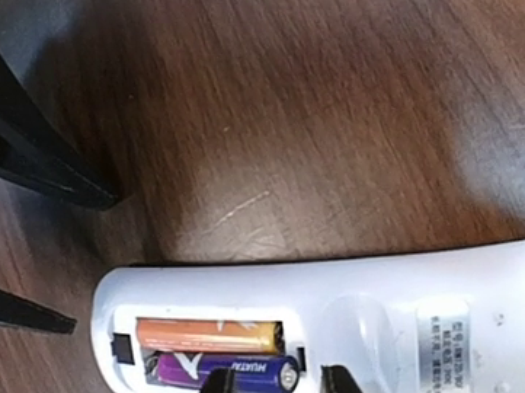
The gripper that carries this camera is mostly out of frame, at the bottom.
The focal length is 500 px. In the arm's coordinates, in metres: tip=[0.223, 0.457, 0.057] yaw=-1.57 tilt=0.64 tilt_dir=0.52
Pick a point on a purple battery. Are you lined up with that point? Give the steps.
Purple battery: at (271, 376)
Spot straight below the gripper: (308, 358)
Gap right in the picture ≈ -0.010 m
Gap up in the picture ≈ -0.005 m
Picture right, in the arm's axes = (cos(yaw), sin(yaw)) = (cos(-1.57), sin(-1.57)) = (0.001, -1.000)
Picture up, in the arm's axes = (-sin(yaw), cos(yaw)) = (1.000, 0.001)
Move = gap right · picture right + gap up · picture up = -0.010 · (0.001, -1.000) + (-0.005) · (1.000, 0.001) = (-0.005, 0.010) m
New position = tip + move = (0.223, 0.457) + (-0.005, 0.010) = (0.218, 0.467) m
Length of the move = √((-0.005)² + 0.010²) = 0.011 m
Lined up (within 0.02 m)? 0.011 < 0.02, so yes
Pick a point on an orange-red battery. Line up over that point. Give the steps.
Orange-red battery: at (165, 335)
Spot straight below the gripper: (308, 358)
Gap right in the picture ≈ -0.042 m
Gap up in the picture ≈ 0.002 m
Picture right, in the arm's axes = (cos(yaw), sin(yaw)) = (cos(-1.57), sin(-1.57)) = (0.001, -1.000)
Picture up, in the arm's axes = (-sin(yaw), cos(yaw)) = (1.000, 0.001)
Move = gap right · picture right + gap up · picture up = -0.042 · (0.001, -1.000) + 0.002 · (1.000, 0.001) = (0.002, 0.042) m
New position = tip + move = (0.223, 0.457) + (0.002, 0.042) = (0.225, 0.499) m
Length of the move = √(0.002² + 0.042²) = 0.042 m
Already lined up (within 0.02 m)? 0.042 ≥ 0.02, so no
